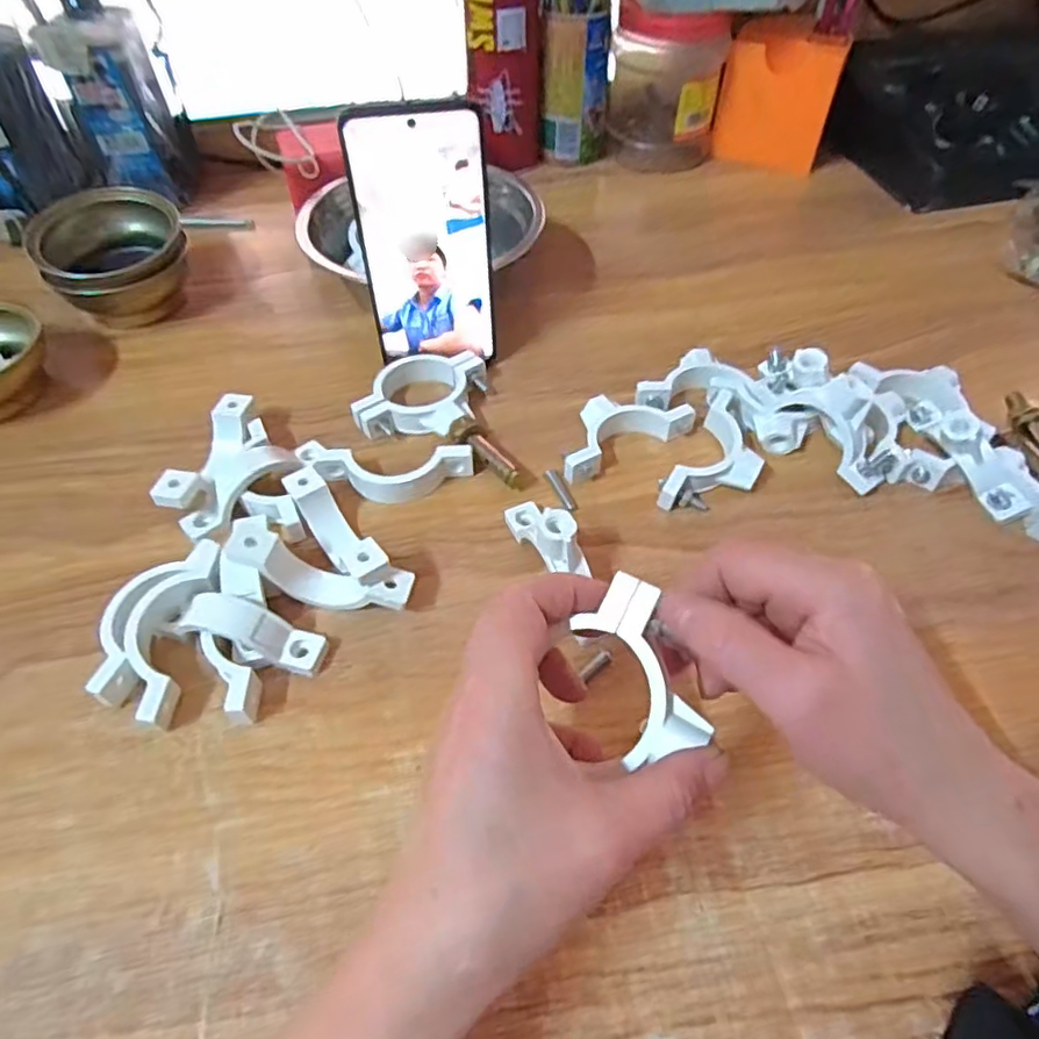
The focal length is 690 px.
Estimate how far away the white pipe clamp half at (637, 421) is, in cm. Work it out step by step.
Edges: (562, 468), (693, 407)
True size across the view ≈ 8.7 cm
Size in pixels = √((693 - 562)² + (468 - 407)²) = 145 px
Distance = focal length · true size / size in pixels = 690 · 8.7 / 145 = 41.4 cm
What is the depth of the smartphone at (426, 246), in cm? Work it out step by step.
Edges: (408, 102), (428, 355)
True size across the view ≈ 14.9 cm
Size in pixels = √((428 - 408)² + (355 - 102)²) = 254 px
Distance = focal length · true size / size in pixels = 690 · 14.9 / 254 = 40.5 cm
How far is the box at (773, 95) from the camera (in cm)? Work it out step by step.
Edges: (799, 16), (756, 167)
True size across the view ≈ 14.2 cm
Size in pixels = √((799 - 756)² + (167 - 16)²) = 157 px
Distance = focal length · true size / size in pixels = 690 · 14.2 / 157 = 62.4 cm
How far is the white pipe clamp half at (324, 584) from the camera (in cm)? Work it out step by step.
Edges: (228, 538), (405, 606)
True size across the view ≈ 9.4 cm
Size in pixels = √((405 - 228)² + (606 - 538)²) = 190 px
Distance = focal length · true size / size in pixels = 690 · 9.4 / 190 = 34.1 cm
